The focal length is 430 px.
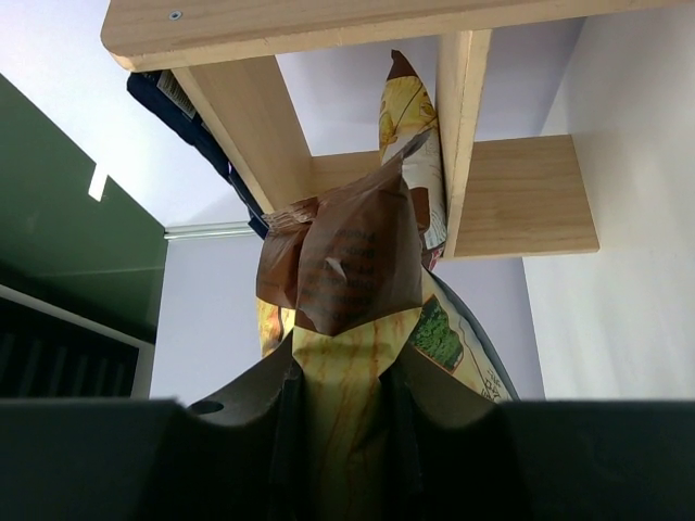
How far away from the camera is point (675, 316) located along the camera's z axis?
424 mm

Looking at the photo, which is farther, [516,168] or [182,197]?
[182,197]

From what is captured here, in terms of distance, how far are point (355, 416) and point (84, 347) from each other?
2681mm

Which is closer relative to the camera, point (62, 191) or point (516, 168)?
point (516, 168)

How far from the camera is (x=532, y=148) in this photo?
2.180 ft

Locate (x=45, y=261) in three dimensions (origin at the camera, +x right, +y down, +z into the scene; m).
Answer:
(-1.428, -0.020, 1.957)

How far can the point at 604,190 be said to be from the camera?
22.16 inches

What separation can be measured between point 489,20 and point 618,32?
1.168 feet

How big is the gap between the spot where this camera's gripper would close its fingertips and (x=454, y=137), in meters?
0.294

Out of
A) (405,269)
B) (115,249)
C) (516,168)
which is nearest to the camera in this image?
(405,269)

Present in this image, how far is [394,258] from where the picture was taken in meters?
0.102

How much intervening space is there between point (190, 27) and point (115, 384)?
269.5 centimetres

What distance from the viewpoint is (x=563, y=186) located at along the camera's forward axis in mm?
626

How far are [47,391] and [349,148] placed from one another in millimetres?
2104

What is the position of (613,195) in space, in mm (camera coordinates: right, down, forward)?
(335, -89, 540)

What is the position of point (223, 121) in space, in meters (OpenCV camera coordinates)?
(-0.108, -0.121, 0.355)

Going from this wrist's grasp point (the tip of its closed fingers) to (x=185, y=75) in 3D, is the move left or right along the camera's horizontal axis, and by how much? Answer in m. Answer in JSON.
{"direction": "left", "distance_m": 0.120}

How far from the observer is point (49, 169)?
54.41 inches

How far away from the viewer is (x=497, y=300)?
1002 mm

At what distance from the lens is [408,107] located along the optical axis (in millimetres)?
537

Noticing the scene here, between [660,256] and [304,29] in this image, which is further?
[660,256]

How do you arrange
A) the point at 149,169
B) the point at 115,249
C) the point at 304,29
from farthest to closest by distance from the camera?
1. the point at 115,249
2. the point at 149,169
3. the point at 304,29

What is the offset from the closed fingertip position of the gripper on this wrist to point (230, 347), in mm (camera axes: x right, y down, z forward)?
(-298, 186, 904)

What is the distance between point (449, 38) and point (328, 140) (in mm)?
468

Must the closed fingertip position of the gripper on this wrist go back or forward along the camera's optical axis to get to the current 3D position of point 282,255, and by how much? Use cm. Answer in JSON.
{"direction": "back", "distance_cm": 2.9}

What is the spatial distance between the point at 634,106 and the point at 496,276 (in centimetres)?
58.6

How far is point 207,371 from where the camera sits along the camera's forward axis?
1039 millimetres
